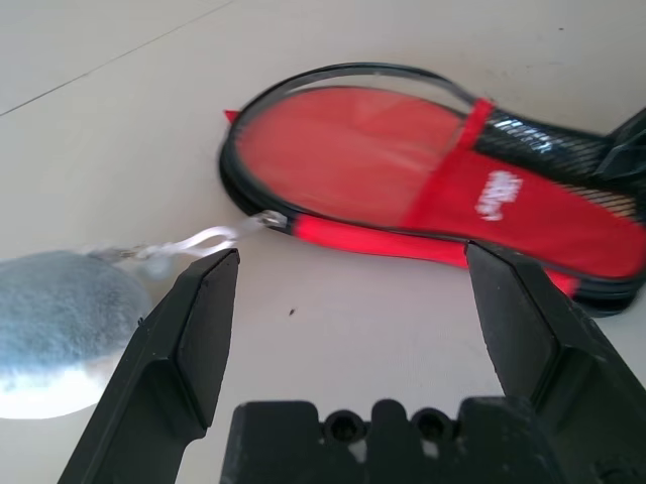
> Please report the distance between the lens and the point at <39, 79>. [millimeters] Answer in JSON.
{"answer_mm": 372}
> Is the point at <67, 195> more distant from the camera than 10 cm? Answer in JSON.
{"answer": true}
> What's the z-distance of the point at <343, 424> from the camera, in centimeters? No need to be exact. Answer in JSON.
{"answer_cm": 6}
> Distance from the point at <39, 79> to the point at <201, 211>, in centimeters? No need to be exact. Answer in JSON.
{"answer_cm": 25}
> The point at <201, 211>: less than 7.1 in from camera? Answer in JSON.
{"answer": false}
